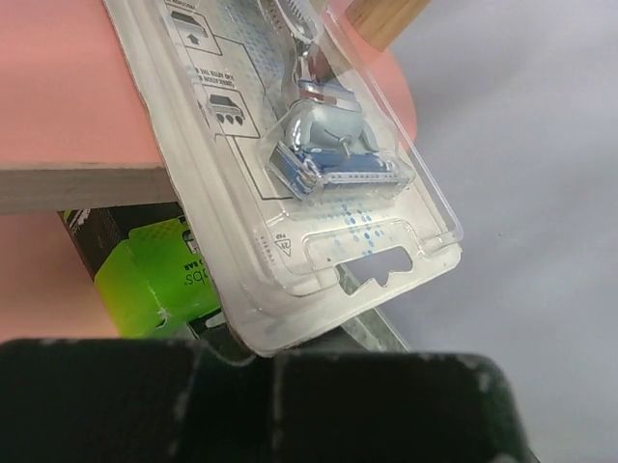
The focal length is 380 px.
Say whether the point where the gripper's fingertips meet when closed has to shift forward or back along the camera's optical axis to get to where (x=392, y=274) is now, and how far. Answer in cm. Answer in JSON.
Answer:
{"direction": "back", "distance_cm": 4.3}

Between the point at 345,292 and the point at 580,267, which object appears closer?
the point at 345,292

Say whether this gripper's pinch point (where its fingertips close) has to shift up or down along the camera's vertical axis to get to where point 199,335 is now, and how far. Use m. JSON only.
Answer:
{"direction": "down", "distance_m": 0.038}

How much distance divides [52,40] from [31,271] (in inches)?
6.58

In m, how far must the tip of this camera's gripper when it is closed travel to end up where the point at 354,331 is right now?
0.243

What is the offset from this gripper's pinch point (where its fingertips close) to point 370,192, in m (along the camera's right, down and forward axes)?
(0.025, -0.030, -0.036)

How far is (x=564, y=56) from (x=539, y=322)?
0.250 metres

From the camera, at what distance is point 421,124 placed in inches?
14.03

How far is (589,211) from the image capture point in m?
0.321

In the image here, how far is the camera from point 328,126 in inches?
4.04

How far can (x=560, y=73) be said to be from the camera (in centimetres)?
29.2

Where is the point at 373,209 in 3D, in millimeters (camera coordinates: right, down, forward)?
(20, -7, 114)

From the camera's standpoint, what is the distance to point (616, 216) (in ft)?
1.030

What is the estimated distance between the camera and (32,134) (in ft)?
0.204

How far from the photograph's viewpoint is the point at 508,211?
0.352 metres

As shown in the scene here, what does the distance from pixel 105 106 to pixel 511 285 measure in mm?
401

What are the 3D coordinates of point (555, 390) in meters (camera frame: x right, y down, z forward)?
(0.270, 0.170, 0.406)

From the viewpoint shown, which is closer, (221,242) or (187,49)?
(221,242)

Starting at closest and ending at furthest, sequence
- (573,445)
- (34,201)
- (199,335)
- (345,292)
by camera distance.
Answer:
(34,201), (345,292), (199,335), (573,445)

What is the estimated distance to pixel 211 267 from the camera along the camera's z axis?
0.071 meters

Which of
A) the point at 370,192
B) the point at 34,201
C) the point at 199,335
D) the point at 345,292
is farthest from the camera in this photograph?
the point at 199,335

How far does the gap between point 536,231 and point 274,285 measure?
349 mm

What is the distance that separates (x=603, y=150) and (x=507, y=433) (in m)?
0.359

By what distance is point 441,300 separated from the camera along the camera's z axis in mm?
425

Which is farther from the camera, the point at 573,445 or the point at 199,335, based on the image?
the point at 573,445

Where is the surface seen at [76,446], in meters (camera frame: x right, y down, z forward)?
(-0.017, 0.016, 0.028)

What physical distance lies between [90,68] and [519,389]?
500mm
